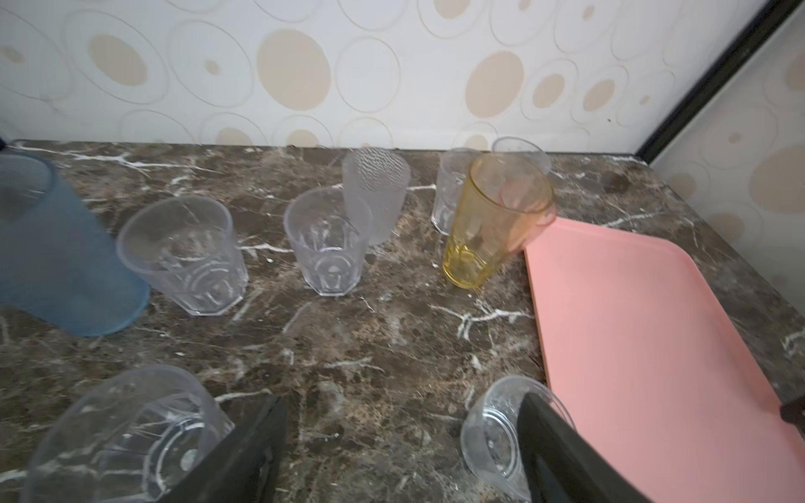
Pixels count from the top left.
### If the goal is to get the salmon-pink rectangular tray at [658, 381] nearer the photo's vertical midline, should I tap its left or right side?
right

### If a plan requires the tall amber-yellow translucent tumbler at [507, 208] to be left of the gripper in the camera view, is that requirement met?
no

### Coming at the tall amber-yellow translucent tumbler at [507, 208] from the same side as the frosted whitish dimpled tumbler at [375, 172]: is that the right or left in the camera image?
left

